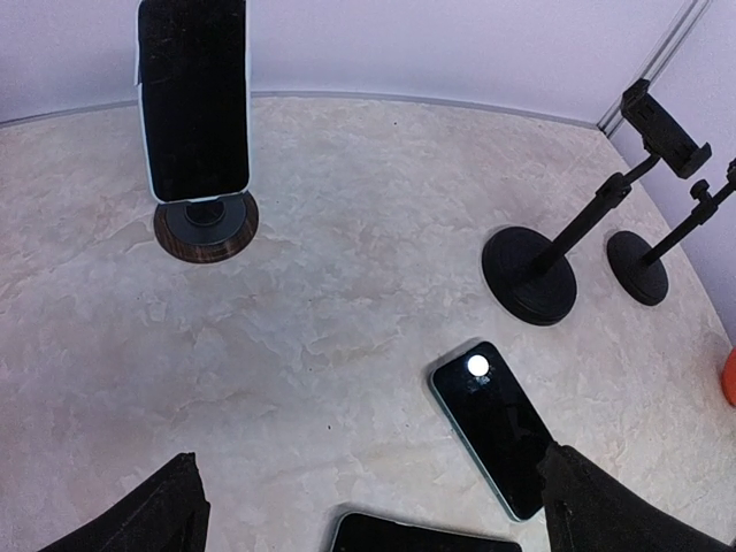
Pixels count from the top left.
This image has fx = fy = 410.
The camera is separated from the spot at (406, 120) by 489 millimeters.
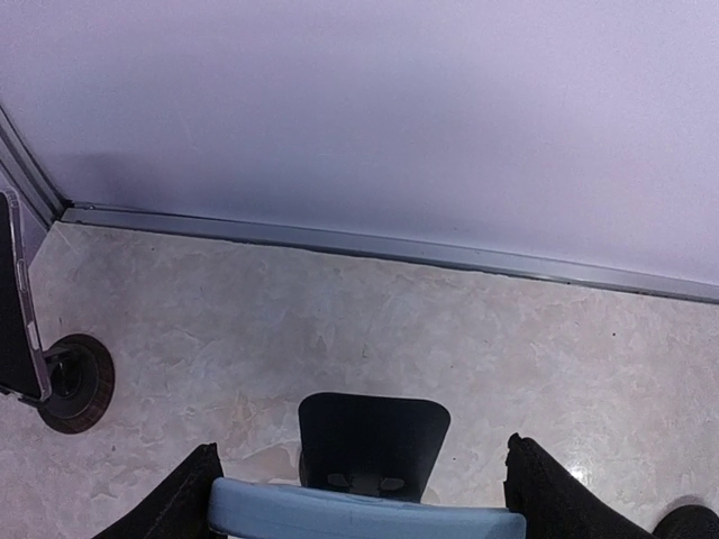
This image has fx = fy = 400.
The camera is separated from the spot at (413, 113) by 273 millimeters.
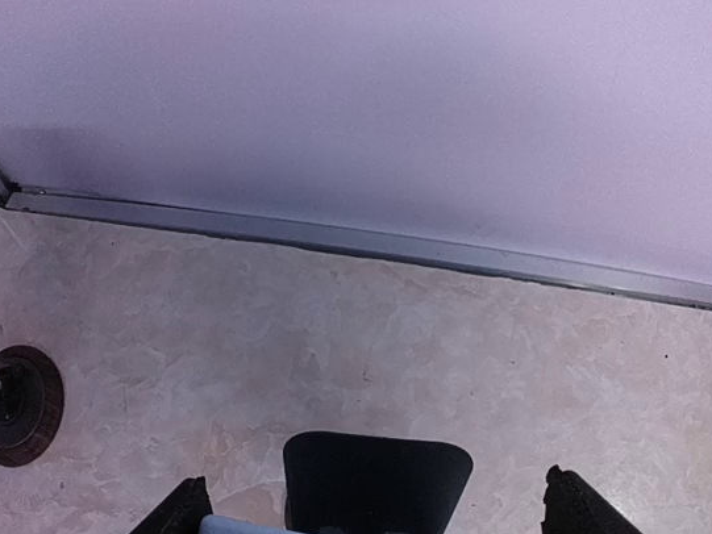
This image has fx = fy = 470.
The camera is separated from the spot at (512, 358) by 311 millimeters.
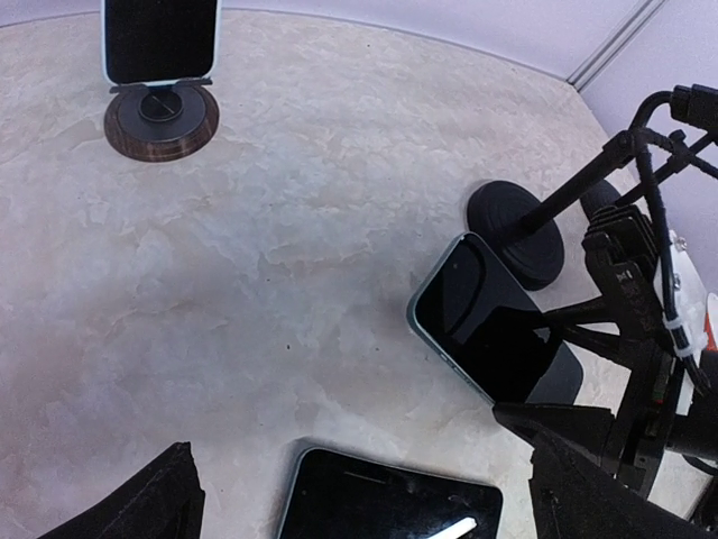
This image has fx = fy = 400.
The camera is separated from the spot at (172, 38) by 194 millimeters.
